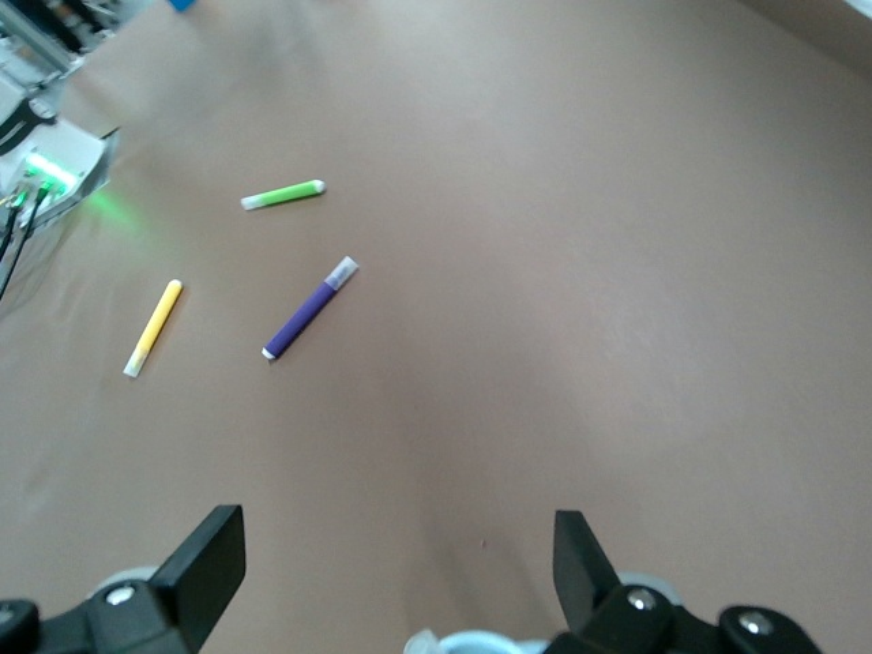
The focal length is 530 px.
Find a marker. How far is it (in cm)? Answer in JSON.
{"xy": [346, 269], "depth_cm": 54.0}
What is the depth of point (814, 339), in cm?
32.2
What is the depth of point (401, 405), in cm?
43.9
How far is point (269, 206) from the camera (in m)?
0.678
